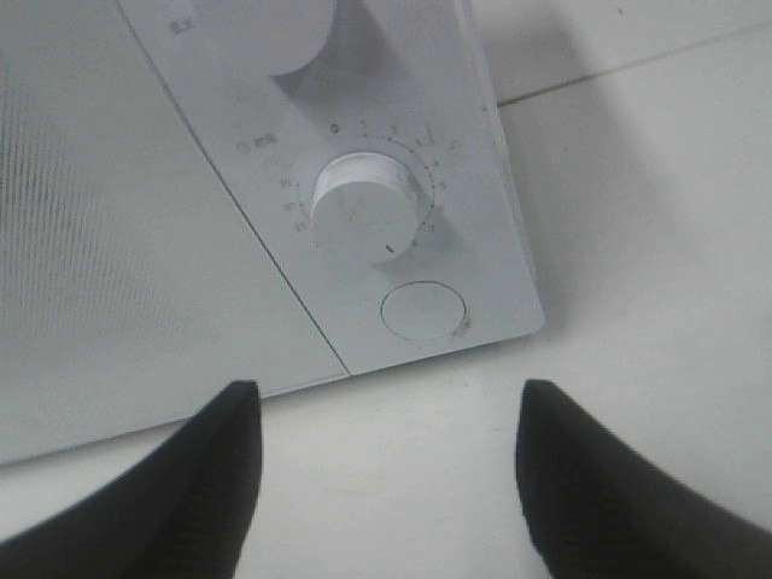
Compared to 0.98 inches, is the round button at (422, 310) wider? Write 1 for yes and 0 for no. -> 1
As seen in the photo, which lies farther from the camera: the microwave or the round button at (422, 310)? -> The round button.
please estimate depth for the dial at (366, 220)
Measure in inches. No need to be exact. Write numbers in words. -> Eight inches.
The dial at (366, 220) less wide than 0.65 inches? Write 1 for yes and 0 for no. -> 0
